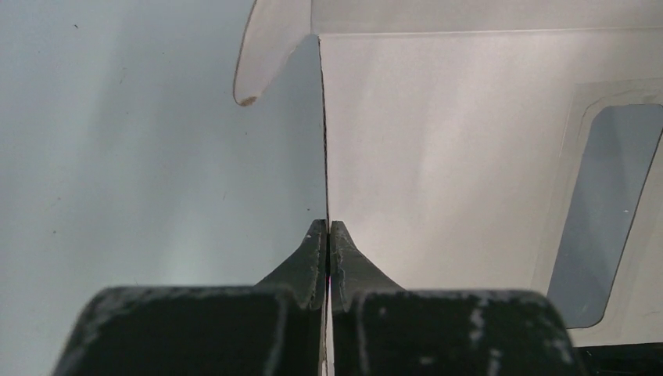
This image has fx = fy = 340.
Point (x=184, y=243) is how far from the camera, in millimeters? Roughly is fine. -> 313 millimetres
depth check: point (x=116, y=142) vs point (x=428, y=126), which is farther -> Point (x=116, y=142)
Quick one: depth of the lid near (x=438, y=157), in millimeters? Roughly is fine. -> 211 millimetres
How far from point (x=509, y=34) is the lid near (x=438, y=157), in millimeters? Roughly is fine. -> 81 millimetres
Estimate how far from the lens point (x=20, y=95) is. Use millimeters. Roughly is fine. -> 351 millimetres
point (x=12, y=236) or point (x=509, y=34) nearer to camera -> Point (x=509, y=34)
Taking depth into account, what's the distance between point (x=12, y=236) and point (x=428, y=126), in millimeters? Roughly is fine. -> 382 millimetres
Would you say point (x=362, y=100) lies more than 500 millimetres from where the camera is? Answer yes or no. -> No
